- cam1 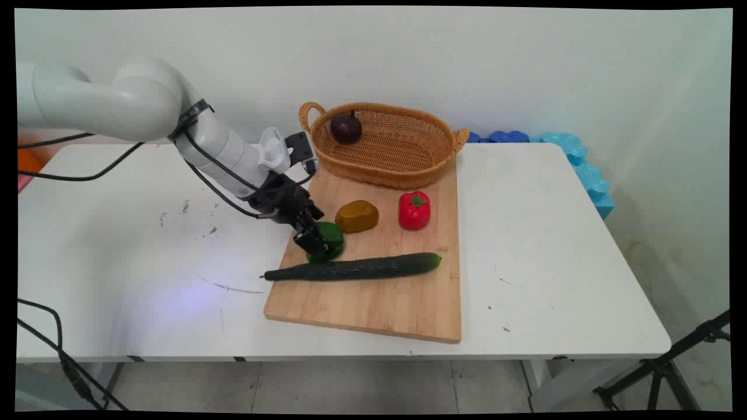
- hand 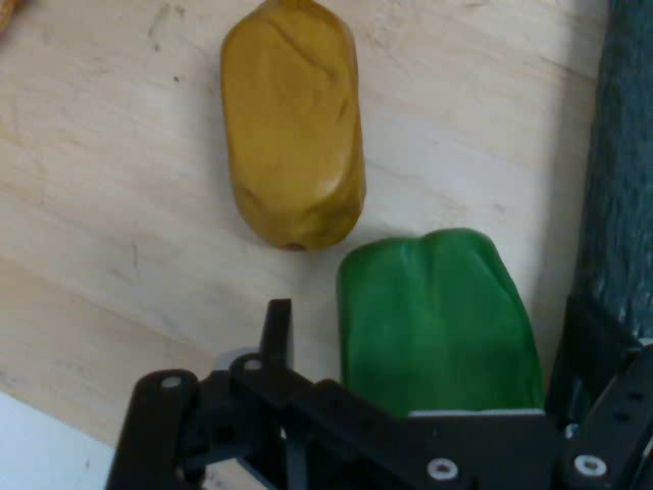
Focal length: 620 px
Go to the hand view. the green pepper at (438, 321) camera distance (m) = 0.188
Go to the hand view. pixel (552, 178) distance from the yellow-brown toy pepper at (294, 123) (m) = 0.113
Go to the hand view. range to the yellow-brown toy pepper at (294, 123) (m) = 0.198
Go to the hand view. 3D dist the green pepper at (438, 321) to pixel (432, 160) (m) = 0.084
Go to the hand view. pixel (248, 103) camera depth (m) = 0.200
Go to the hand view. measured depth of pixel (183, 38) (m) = 0.258
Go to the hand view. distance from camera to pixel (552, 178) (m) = 0.248
